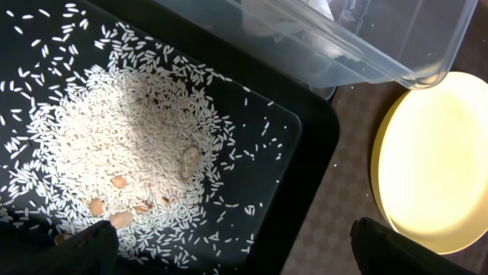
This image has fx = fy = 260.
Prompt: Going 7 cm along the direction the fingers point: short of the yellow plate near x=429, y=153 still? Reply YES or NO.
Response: YES.

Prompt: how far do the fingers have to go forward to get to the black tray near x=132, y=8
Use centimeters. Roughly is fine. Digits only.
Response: 13

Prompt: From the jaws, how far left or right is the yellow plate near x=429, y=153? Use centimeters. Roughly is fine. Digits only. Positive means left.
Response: -21

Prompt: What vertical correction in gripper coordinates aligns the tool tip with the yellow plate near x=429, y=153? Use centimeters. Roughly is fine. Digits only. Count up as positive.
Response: -6

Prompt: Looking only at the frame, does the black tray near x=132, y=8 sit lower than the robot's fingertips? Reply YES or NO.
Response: NO.

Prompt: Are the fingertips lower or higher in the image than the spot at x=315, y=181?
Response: Lower.

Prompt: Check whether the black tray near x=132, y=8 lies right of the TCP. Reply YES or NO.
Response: NO.

